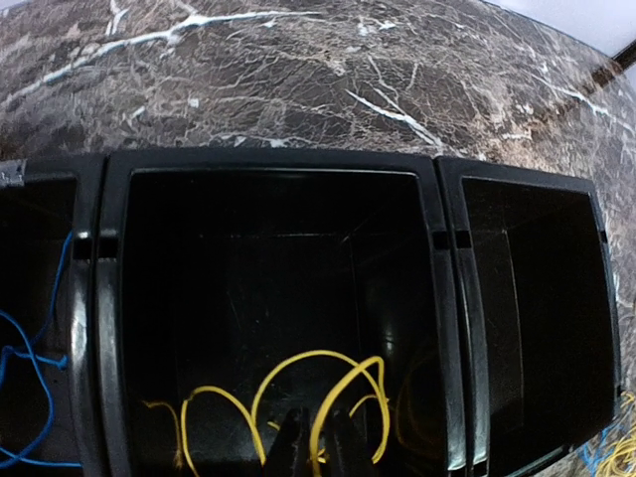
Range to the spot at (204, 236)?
17 centimetres

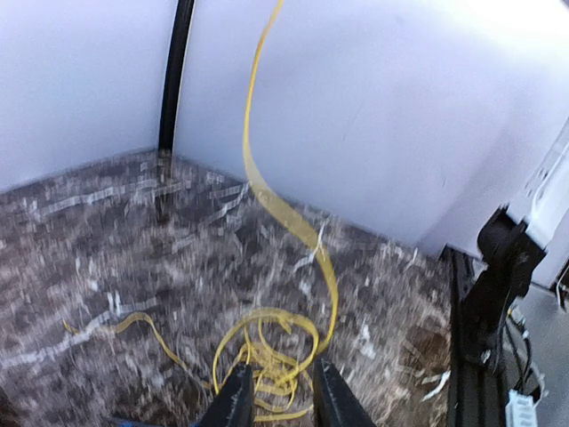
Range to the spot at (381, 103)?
52 centimetres

